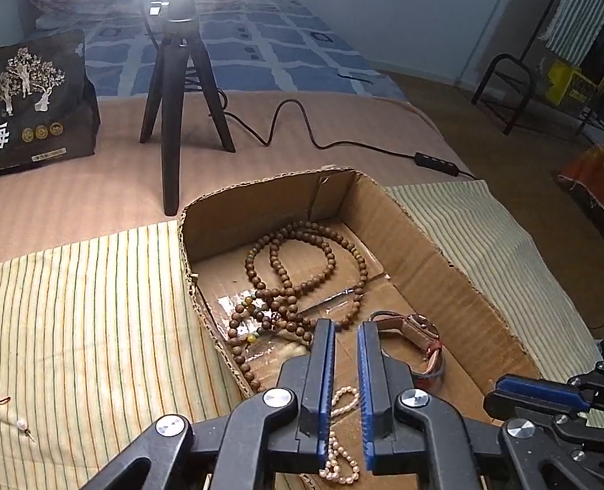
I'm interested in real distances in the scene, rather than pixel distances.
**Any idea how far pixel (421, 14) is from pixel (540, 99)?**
Approximately 0.83 metres.

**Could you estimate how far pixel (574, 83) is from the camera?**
That's 1.40 metres.

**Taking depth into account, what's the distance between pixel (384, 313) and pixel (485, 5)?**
Looks like 2.04 metres.

